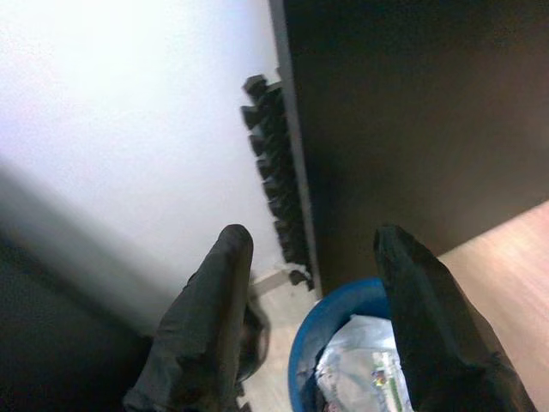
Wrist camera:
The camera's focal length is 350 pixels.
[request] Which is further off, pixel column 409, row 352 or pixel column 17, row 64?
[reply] pixel column 17, row 64
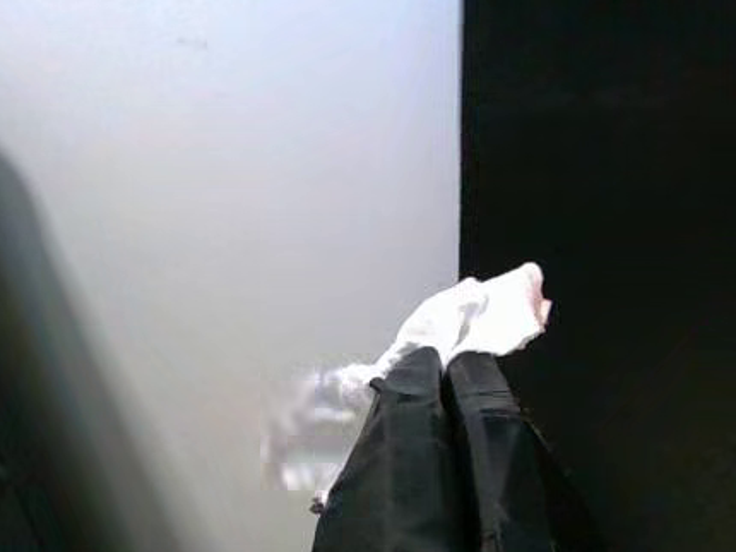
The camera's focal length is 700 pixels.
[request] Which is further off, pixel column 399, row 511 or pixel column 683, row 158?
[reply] pixel column 683, row 158
